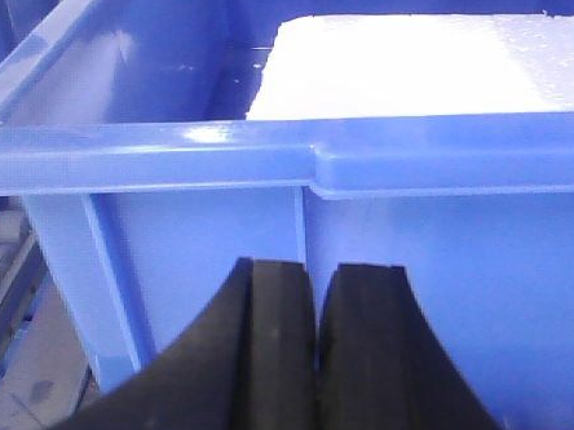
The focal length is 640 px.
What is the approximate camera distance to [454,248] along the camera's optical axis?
0.725ft

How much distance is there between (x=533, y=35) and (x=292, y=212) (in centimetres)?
33.4

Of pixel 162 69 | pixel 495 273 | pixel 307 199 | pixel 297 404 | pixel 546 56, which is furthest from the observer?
pixel 546 56

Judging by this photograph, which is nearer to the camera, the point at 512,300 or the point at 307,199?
the point at 307,199

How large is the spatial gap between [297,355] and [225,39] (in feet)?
1.830

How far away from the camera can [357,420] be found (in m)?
0.078

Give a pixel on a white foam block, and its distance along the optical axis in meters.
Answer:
(446, 67), 0.416 meters

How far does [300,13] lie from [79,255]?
44.9cm

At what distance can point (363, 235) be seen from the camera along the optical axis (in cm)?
21.6

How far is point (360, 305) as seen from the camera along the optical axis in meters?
0.098

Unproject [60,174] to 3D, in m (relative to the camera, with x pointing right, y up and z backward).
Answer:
(-0.065, 0.012, -0.186)

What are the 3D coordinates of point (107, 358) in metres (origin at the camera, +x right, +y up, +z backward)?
(-0.073, -0.058, -0.268)

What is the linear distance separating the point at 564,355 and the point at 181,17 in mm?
325

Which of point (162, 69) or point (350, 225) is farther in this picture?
point (162, 69)

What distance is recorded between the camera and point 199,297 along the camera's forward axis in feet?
0.796

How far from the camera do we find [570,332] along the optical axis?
248 millimetres

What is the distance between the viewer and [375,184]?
17.8cm

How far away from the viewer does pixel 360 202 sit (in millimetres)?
207
